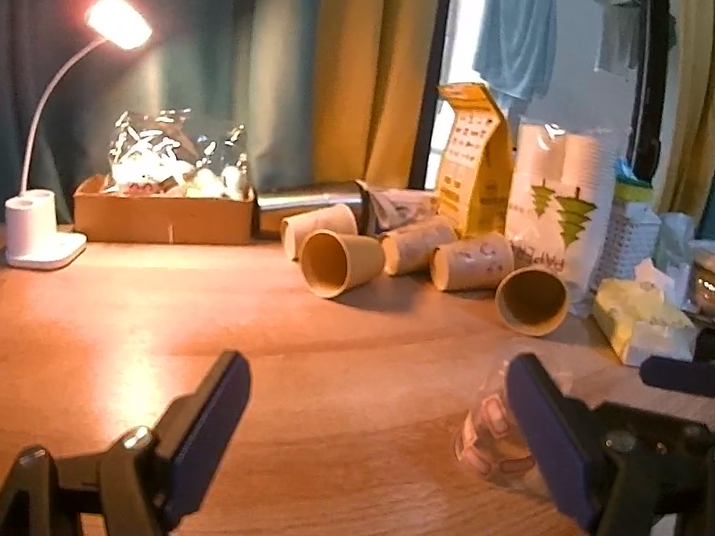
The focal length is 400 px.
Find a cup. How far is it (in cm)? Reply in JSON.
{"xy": [350, 255], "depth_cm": 40.7}
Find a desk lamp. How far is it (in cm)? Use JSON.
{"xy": [36, 243], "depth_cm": 35.8}
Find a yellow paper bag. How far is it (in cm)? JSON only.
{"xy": [474, 175], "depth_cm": 54.6}
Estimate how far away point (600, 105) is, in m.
1.793
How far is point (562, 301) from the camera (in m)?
0.381
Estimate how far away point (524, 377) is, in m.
0.105
